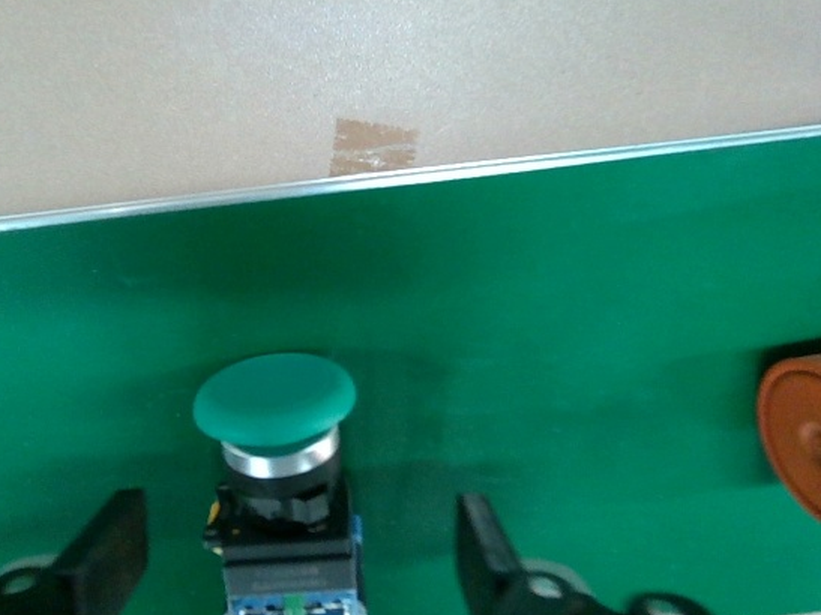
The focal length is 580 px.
Looking at this picture, how long is the green-capped button at [275, 399]?
4.0 centimeters
